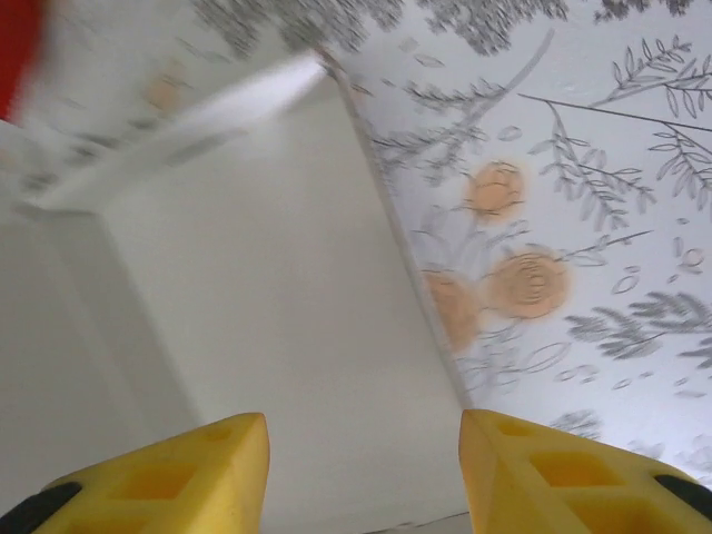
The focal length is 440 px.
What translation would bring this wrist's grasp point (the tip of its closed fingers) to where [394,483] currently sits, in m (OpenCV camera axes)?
(0.015, 0.064, 0.106)

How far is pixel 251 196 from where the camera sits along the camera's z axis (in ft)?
0.591

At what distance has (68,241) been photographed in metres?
0.203

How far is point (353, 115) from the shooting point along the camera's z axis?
165 mm

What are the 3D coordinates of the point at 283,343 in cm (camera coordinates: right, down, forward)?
(-3.4, 3.4, 19.3)

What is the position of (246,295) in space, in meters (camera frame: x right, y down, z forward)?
(-0.050, 0.013, 0.191)

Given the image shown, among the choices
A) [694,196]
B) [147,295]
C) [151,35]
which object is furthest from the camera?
[147,295]

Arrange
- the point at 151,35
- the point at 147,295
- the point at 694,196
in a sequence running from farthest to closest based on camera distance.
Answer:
the point at 147,295
the point at 151,35
the point at 694,196

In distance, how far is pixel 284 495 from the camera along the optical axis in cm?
21.3

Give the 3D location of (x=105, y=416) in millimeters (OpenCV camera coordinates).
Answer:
(-132, 78, 223)

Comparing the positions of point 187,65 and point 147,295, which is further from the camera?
point 147,295

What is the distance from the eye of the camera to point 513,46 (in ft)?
0.490

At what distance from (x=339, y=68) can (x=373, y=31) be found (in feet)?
0.057

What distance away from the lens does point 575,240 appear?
0.160m

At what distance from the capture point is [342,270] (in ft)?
0.591

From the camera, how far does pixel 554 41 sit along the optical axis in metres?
0.146

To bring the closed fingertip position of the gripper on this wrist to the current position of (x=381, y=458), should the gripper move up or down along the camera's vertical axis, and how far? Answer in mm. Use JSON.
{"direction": "down", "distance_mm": 52}

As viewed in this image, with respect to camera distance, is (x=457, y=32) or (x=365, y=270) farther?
(x=365, y=270)

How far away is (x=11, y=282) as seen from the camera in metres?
0.215

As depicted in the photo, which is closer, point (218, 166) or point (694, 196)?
point (694, 196)

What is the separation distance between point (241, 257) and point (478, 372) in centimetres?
11.1

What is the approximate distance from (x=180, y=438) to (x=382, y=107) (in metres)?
0.130

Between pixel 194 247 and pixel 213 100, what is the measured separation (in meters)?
0.062

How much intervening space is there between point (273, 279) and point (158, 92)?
0.090 meters

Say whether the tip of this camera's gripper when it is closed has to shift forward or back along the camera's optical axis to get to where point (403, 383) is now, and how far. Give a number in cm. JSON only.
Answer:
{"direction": "forward", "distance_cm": 9.3}

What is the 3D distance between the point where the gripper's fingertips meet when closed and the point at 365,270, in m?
0.092

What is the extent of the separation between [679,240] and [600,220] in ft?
0.091
